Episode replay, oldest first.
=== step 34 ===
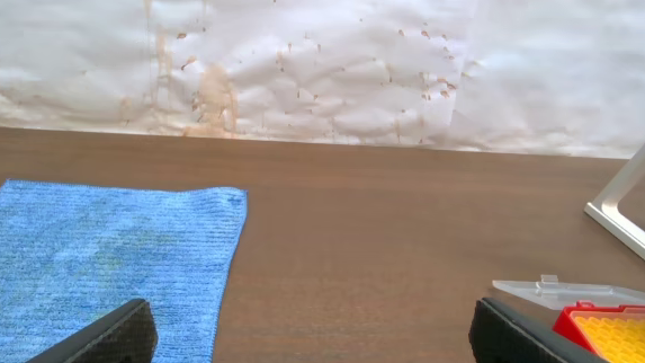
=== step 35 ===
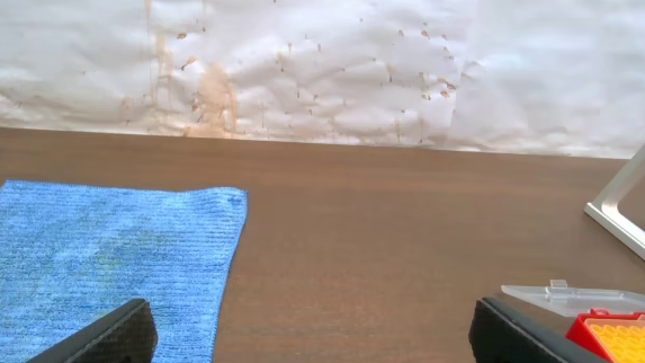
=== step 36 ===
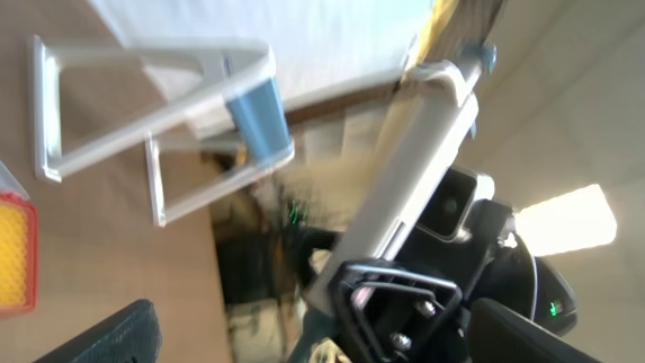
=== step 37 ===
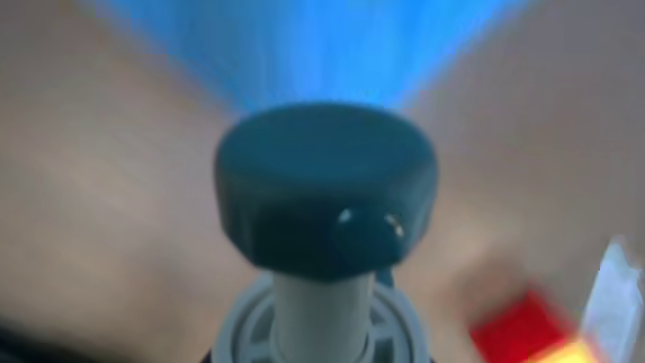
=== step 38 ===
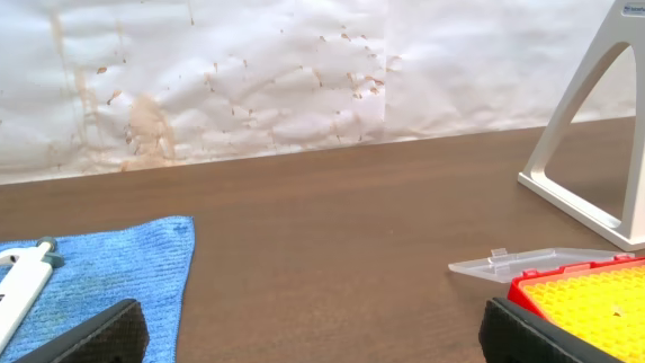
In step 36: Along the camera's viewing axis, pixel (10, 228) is twenty-six centimetres out.
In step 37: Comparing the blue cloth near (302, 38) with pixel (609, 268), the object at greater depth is pixel (609, 268).
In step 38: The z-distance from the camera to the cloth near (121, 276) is thirty-six centimetres.
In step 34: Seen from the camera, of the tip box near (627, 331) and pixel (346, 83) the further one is pixel (346, 83).
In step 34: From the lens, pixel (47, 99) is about fifty-seven centimetres away.
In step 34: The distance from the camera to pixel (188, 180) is forty-eight centimetres.
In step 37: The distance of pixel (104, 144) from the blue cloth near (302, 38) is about fourteen centimetres.
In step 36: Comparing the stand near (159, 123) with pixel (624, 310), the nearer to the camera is the stand near (159, 123).
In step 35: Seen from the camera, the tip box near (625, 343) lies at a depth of twenty-four centimetres.
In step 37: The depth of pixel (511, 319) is thirty-seven centimetres.
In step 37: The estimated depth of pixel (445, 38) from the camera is twenty-three centimetres.
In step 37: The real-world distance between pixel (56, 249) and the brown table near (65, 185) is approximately five centimetres.
